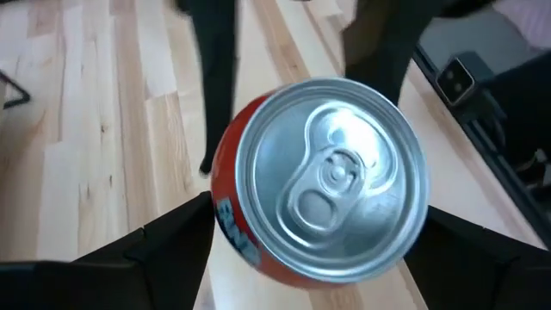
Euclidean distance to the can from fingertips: 0.03 meters
